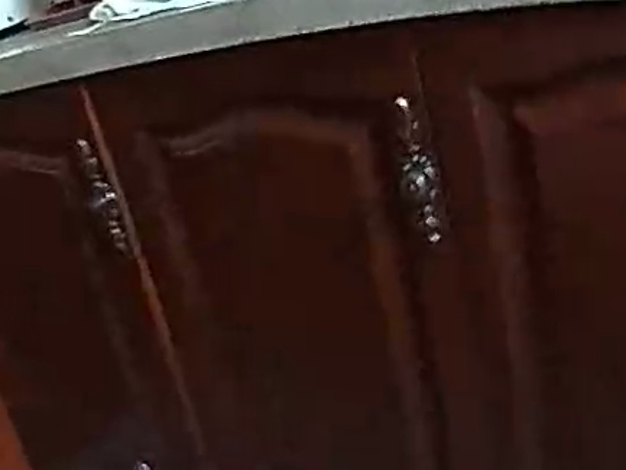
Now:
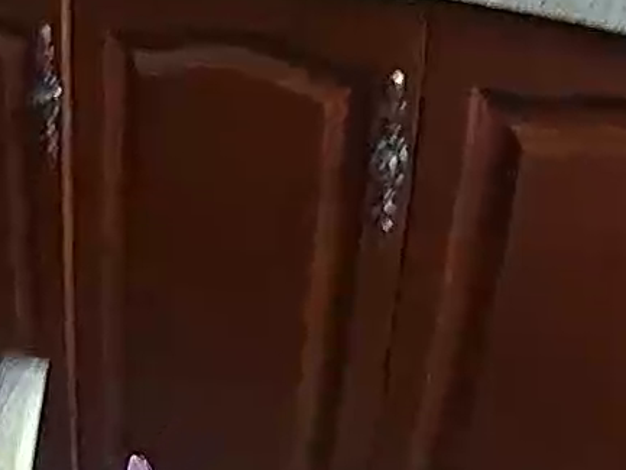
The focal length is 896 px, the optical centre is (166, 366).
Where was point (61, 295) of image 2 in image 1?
[170, 373]
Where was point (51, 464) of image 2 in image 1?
out of view
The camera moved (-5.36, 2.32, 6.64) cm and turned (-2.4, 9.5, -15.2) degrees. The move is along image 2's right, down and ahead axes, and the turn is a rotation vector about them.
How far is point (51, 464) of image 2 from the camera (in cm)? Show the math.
Match in image 1: out of view, so can't triangulate
Estimated depth: about 124.6 cm
